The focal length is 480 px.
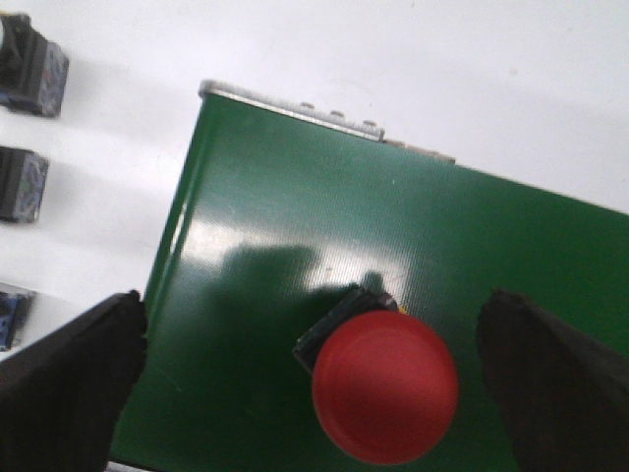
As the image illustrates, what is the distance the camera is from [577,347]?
0.285ft

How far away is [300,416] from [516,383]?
11.4cm

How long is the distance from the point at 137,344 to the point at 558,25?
29.1cm

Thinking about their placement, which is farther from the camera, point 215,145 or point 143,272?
point 143,272

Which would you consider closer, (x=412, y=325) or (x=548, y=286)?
(x=412, y=325)

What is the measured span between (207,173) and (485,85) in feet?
0.565

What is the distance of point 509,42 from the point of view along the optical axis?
0.283 meters

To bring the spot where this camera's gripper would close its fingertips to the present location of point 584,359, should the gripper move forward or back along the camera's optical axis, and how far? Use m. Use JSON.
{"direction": "back", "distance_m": 0.034}

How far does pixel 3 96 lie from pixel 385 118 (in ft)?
0.630

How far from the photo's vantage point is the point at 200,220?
0.647ft

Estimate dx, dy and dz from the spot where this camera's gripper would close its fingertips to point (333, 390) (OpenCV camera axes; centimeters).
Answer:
(0.5, 1.3, 1.2)

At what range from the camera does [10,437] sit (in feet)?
0.208

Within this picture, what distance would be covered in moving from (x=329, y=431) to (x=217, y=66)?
0.207 meters

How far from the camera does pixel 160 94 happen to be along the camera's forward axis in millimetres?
268

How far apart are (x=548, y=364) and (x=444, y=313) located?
0.113 metres

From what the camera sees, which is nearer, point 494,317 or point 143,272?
point 494,317

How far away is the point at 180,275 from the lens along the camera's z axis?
195mm

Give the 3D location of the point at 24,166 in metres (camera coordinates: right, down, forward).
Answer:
(-0.141, -0.024, 0.238)

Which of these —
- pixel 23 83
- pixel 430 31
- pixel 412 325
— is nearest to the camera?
pixel 412 325

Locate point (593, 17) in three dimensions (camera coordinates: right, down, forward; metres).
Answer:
(0.164, -0.117, 0.288)

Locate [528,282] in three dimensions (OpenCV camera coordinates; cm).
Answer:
(8.8, 2.8, 20.3)

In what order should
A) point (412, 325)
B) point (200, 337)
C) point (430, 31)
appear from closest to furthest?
point (412, 325) → point (200, 337) → point (430, 31)

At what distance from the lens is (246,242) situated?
19.8cm

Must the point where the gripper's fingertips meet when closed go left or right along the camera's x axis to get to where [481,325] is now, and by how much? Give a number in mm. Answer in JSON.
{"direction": "right", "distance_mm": 40}

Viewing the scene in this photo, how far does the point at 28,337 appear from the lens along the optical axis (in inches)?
10.02

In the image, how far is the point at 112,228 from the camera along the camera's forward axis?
0.855 feet

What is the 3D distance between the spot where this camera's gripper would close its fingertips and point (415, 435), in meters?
0.037
